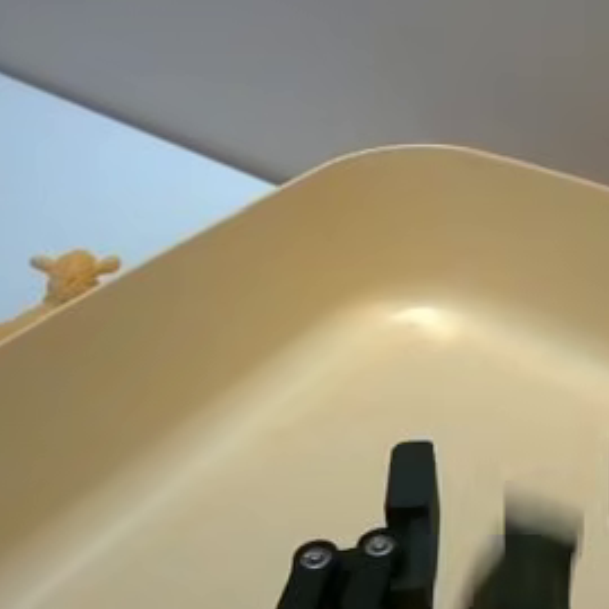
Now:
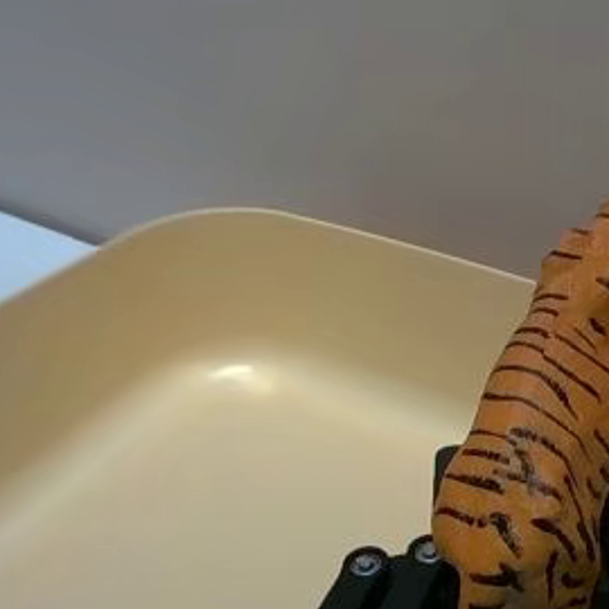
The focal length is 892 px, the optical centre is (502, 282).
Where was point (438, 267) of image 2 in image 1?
out of view
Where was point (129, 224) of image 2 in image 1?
[304, 162]
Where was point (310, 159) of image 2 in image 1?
[505, 98]
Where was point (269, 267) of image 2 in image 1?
[459, 209]
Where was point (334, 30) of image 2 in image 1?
out of view
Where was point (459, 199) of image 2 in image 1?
out of view
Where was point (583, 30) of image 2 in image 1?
out of view
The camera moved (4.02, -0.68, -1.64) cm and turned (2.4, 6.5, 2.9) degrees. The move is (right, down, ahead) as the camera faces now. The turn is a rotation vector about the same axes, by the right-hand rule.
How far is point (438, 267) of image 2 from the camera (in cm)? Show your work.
In image 1: out of view, so can't triangulate
Depth by eye ≈ 35.4 cm
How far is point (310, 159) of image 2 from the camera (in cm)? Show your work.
In image 1: (505, 98)
Lens distortion: small
Without the rotation = (505, 98) rotated by (-2.4, -6.5, -2.9) degrees = (395, 138)
Parallax in x = 395 - 310 = 85 px
Pixels from centre = 395 - 502 = -107 px
Depth = (focal length · move right - pixels from centre · move ahead) / parallax = (892 · 4.02 - (-107) · (-1.64)) / 85 = (3585.84 - 175.48) / 85 = 3410.36 / 85 = 40.1 cm
